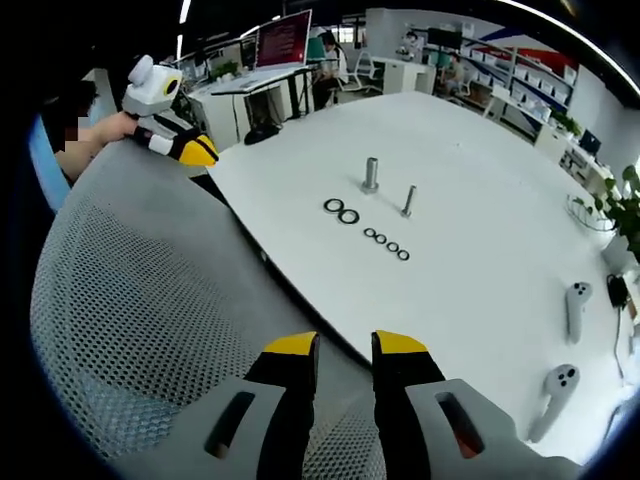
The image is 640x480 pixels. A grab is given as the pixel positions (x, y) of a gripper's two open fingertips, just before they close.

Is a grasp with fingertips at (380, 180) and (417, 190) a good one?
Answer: No

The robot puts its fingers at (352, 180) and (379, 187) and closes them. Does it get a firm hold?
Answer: No

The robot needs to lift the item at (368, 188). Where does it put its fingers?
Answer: [[353, 170], [389, 178]]

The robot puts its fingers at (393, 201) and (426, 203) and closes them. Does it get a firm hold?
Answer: Yes

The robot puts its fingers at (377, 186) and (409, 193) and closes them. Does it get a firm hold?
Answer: No

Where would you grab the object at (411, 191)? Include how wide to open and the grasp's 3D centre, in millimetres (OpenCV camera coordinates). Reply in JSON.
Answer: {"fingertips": [[393, 198], [426, 205]], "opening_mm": 56, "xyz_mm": [119, -61, 322]}

